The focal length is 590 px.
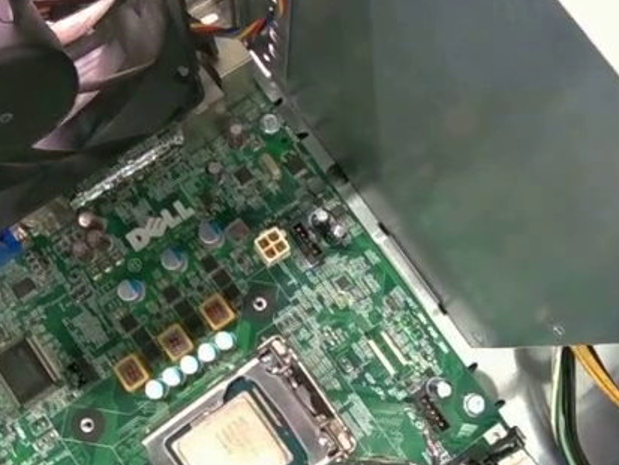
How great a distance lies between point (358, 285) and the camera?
227 millimetres

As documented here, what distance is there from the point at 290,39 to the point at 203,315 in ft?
0.332

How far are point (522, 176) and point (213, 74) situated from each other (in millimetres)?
119

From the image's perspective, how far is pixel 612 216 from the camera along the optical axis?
11.3 centimetres

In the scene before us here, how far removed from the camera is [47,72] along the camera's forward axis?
12.9 centimetres

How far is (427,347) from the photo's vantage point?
0.224 meters

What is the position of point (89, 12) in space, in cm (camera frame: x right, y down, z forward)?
(-5.2, -5.2, 14.1)

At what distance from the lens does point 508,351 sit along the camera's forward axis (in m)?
0.235

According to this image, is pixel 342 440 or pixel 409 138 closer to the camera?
pixel 409 138

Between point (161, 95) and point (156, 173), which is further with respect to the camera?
point (156, 173)

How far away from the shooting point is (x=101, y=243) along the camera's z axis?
216 mm

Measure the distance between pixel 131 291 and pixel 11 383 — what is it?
54 millimetres

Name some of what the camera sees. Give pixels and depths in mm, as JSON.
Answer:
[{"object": "cpu socket", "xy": [234, 450], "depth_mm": 204}]

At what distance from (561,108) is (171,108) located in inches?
4.28

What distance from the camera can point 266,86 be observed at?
0.250 m

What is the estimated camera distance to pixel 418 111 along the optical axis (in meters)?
0.158

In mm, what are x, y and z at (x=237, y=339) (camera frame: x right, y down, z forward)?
(-27, 40, 219)
